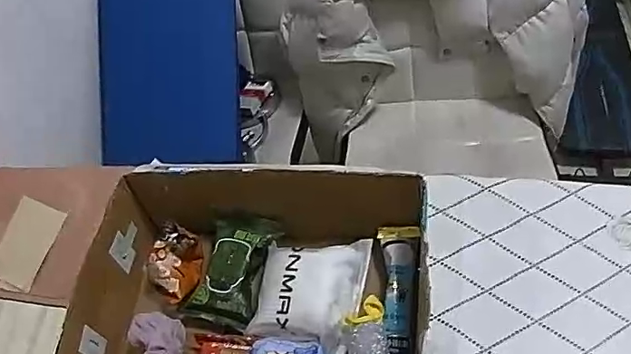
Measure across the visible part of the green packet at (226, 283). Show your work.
Actual span ≈ 11.4 cm
Edges: (212, 322), (251, 217)
Apparent span = √((251 - 212)² + (322 - 217)²) = 112 px
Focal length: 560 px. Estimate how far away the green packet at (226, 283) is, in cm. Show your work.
Depth = focal length × actual span / apparent span = 560 × 11.4 / 112 = 57.0 cm
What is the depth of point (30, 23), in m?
0.77
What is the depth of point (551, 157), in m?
1.04
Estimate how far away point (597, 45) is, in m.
1.58
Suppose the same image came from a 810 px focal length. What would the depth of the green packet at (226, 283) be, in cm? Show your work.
Depth = focal length × actual span / apparent span = 810 × 11.4 / 112 = 82.4 cm
